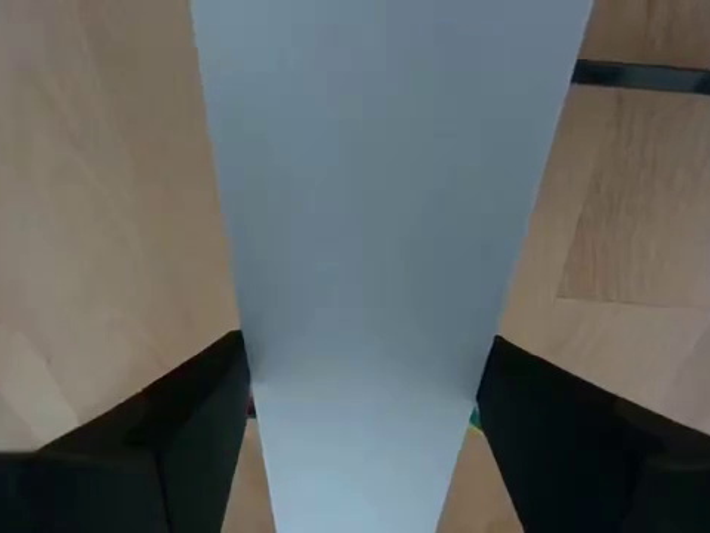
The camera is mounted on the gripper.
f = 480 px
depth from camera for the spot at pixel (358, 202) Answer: The spot at pixel (358, 202) sits about 7.2 centimetres away.
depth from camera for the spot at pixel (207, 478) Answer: The spot at pixel (207, 478) sits about 7.3 centimetres away.
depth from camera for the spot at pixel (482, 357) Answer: The spot at pixel (482, 357) sits about 9.1 centimetres away.
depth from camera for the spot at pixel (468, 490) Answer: The spot at pixel (468, 490) sits about 22.1 centimetres away.
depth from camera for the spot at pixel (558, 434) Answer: The spot at pixel (558, 434) sits about 7.5 centimetres away.
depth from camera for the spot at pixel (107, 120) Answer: The spot at pixel (107, 120) sits about 14.2 centimetres away.
